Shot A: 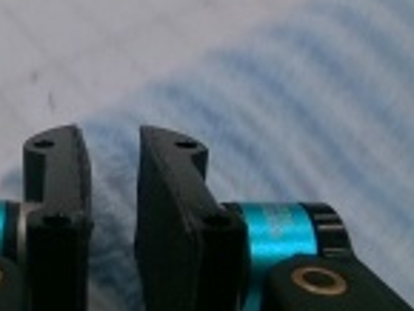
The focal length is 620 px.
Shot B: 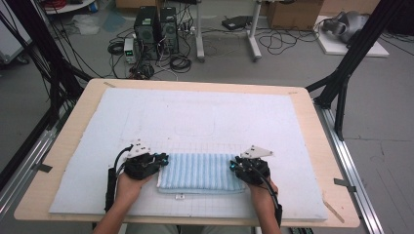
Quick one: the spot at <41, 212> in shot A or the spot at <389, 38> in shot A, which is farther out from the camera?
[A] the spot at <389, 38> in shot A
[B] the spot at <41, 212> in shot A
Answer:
[A]
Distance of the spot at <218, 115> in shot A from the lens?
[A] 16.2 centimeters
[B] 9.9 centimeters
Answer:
[A]
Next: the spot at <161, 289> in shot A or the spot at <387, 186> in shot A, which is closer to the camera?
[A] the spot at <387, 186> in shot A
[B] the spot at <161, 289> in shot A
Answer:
[B]
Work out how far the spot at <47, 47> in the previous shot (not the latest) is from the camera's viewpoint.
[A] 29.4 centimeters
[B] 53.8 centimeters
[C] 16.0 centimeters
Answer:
[C]
